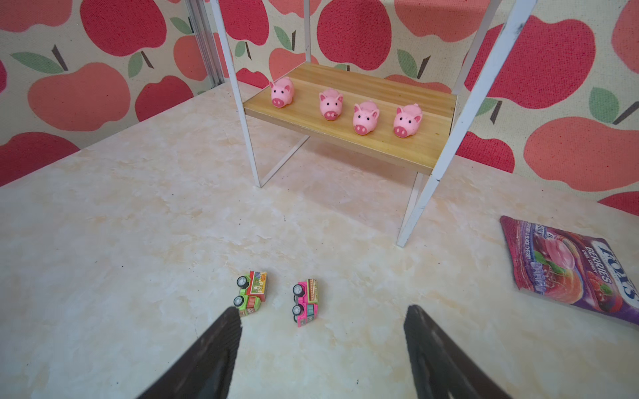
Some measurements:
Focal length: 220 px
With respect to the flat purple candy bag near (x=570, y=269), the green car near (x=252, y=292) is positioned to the left in the frame.
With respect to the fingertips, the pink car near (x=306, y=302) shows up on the left side of the frame.
